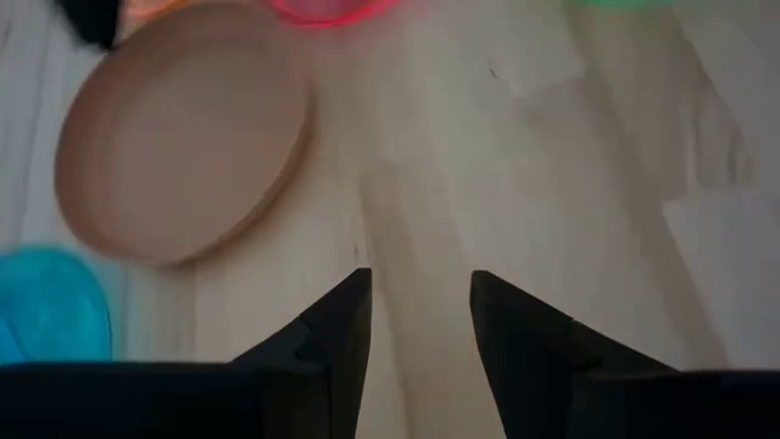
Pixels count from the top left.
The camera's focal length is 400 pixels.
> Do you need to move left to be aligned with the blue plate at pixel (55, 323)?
Yes
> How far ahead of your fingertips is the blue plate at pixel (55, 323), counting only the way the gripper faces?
Approx. 0.111 m
